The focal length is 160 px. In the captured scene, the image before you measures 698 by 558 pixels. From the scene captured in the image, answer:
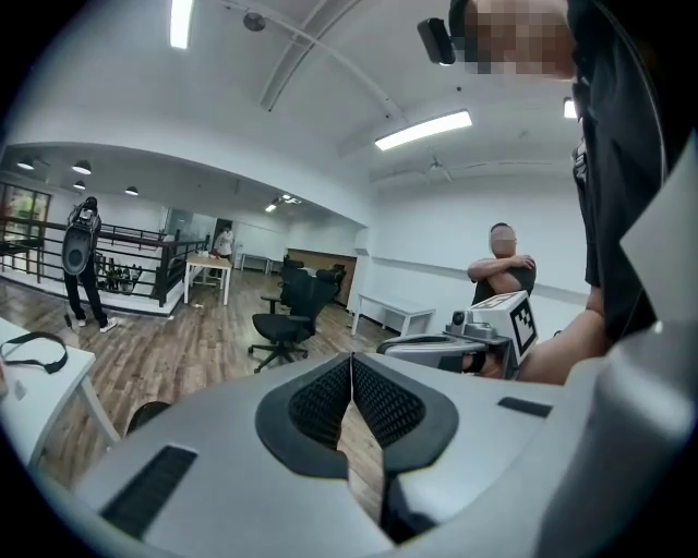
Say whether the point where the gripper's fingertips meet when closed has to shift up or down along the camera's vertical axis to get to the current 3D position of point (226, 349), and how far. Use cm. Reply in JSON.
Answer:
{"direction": "down", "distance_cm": 77.3}

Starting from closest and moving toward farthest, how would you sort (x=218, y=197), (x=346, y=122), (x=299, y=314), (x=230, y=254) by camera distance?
(x=299, y=314)
(x=346, y=122)
(x=230, y=254)
(x=218, y=197)

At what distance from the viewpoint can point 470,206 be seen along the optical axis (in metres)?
2.230

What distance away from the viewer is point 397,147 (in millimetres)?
2313

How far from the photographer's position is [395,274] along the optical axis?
10.759ft

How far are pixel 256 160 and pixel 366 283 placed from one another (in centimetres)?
315.9

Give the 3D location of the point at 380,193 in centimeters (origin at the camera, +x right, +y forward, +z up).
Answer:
(74.7, 362.1, 192.1)

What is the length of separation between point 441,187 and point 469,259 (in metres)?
1.431

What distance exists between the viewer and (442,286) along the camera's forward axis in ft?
8.385

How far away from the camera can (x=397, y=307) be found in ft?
7.057

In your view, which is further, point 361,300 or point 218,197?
point 218,197

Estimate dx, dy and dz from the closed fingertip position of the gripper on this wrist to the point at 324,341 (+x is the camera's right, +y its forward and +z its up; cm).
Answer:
(-35.9, 217.6, -93.4)

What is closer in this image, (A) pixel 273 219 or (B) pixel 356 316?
(B) pixel 356 316

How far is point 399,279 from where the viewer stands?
10.458 ft

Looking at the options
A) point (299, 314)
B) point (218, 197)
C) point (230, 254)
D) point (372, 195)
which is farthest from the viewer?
point (218, 197)

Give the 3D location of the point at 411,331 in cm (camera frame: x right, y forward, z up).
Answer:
(117.2, 284.4, -107.0)

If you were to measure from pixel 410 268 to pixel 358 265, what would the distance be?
1.319 meters

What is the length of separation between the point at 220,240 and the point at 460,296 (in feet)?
18.968

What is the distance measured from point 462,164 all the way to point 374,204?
2.047 meters

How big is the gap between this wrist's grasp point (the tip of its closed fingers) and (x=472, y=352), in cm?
11.6

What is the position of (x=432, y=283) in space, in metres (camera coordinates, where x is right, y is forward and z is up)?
(1.467, 2.686, -0.167)

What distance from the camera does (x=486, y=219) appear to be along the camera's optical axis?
2047 mm

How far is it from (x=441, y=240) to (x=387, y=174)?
1.712m

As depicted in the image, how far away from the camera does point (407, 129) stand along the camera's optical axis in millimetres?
1446

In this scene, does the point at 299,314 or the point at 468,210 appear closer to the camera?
the point at 299,314

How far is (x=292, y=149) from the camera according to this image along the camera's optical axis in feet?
7.387

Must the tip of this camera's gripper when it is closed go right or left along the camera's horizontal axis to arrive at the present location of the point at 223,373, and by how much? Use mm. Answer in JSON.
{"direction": "left", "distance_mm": 1138}
